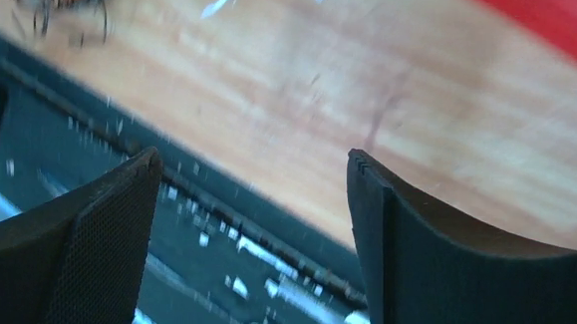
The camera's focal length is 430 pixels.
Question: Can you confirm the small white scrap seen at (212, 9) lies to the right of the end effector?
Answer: no

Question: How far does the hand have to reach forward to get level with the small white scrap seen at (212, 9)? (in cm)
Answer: Close to 15.8cm.

